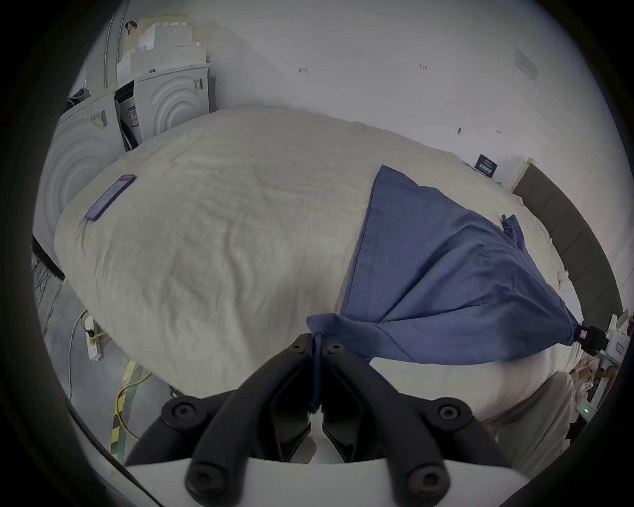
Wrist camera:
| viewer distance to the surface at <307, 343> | 9cm |
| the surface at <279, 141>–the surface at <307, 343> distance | 52cm |
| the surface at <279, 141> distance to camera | 45cm |
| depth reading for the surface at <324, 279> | 22cm |
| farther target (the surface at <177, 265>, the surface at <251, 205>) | The surface at <251, 205> |
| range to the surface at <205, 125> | 55cm |
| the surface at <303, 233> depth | 26cm |
